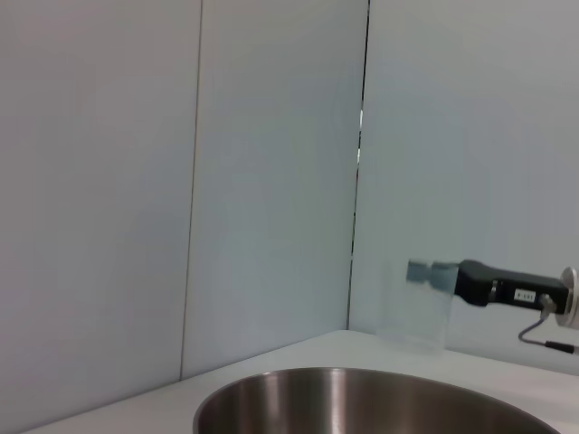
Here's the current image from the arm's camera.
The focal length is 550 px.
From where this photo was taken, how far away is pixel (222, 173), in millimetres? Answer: 708
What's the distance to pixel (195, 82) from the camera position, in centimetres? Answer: 66.2
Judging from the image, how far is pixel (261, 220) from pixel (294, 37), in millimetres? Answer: 284
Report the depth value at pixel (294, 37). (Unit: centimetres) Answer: 83.2
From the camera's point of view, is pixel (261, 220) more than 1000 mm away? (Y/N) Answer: N.
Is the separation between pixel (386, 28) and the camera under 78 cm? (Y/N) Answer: N.
